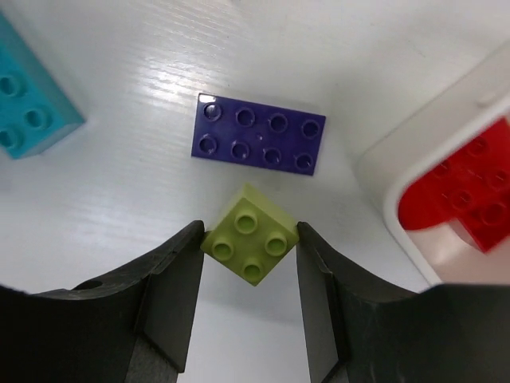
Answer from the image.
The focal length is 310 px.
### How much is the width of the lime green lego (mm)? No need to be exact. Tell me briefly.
Measured across, the lime green lego comes to 32 millimeters.

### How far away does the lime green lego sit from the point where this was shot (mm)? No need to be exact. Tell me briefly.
The lime green lego is at a depth of 133 millimeters.

